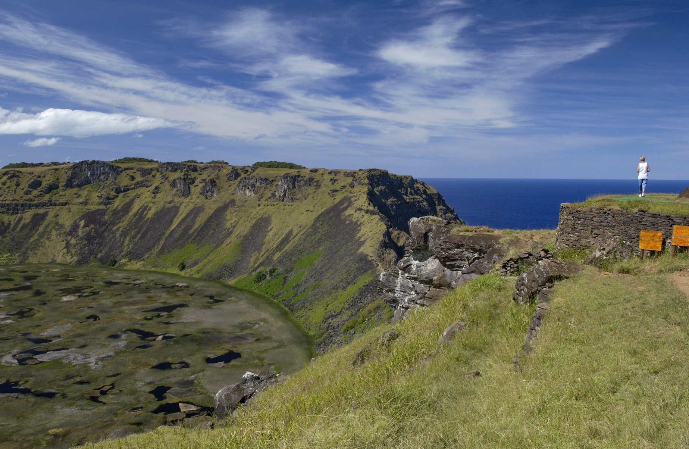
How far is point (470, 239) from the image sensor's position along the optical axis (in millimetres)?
20131

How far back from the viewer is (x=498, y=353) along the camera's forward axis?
10.8m

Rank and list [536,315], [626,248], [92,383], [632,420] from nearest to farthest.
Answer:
1. [632,420]
2. [536,315]
3. [626,248]
4. [92,383]

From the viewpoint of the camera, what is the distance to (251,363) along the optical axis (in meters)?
50.1

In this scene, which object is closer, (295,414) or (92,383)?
(295,414)

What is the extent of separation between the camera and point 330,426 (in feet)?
24.5

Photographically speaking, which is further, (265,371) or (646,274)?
(265,371)

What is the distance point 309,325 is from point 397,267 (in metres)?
45.6

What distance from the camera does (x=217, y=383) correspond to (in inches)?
1725

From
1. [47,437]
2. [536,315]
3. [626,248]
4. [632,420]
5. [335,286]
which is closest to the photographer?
[632,420]

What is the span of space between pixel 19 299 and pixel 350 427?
97412 mm

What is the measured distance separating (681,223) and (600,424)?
12.0 meters

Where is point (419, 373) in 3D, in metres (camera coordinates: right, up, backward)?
(2.06, -4.13, -10.28)

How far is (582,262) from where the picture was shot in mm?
14556

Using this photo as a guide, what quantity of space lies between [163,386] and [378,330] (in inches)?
1389

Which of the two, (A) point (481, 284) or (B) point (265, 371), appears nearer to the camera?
(A) point (481, 284)

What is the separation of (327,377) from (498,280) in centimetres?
799

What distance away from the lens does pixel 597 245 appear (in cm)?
1643

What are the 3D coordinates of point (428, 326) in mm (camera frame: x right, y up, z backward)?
(3211, -3914, -14311)

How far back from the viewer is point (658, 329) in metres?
8.78

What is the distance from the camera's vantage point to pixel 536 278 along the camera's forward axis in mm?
13210

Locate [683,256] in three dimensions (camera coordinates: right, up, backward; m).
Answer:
(11.82, -1.14, -13.23)

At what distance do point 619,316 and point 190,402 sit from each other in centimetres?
4146
